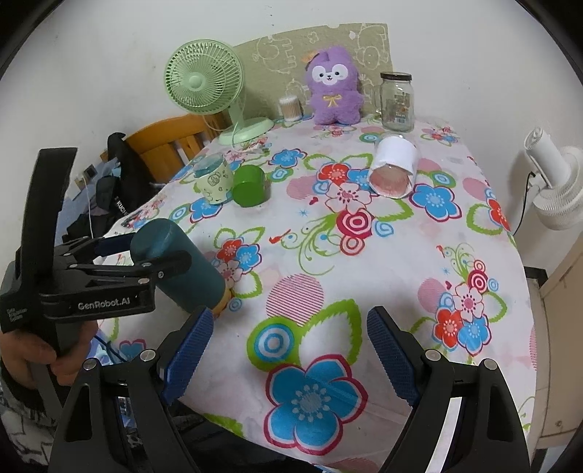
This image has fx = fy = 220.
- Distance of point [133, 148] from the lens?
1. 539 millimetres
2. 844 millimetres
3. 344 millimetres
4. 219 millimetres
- 2. 844 millimetres
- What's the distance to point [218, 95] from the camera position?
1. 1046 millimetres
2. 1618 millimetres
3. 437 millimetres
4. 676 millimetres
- 3. 437 millimetres
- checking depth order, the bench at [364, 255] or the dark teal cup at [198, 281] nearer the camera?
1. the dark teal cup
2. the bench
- 1. the dark teal cup
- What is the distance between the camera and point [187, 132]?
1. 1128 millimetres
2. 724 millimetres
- 2. 724 millimetres
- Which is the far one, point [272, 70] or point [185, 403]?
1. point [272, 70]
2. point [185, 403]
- 1. point [272, 70]
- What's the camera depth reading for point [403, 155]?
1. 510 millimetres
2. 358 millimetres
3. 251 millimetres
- 3. 251 millimetres
